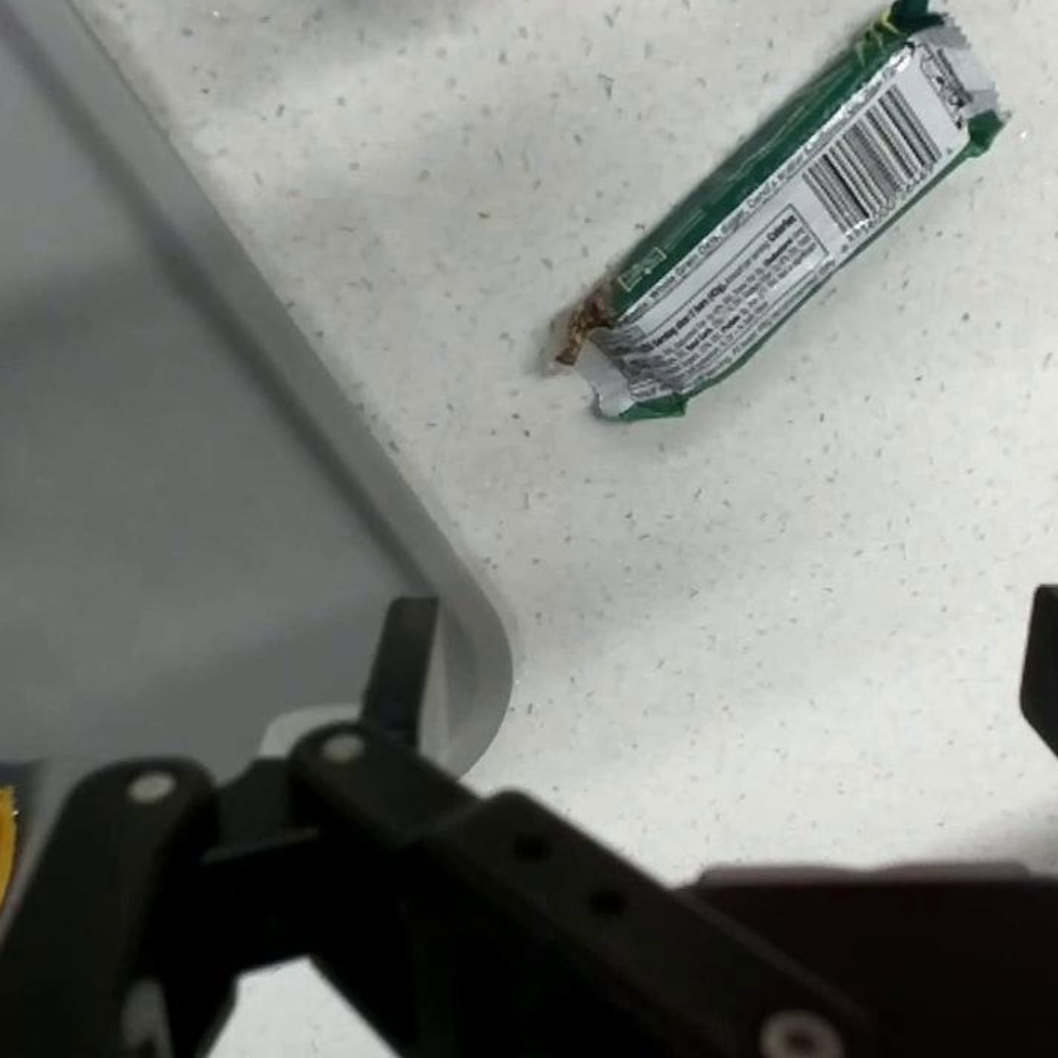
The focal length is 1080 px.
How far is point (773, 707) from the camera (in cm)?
39.9
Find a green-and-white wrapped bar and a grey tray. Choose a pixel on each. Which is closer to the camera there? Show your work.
Green-and-white wrapped bar: pixel (782, 212), depth ≈ 28.1 cm
Grey tray: pixel (63, 583), depth ≈ 31.8 cm
Compare the depths: 28.1 < 31.8
Closer to the camera: green-and-white wrapped bar
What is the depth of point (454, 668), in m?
0.35
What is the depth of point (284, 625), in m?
0.34
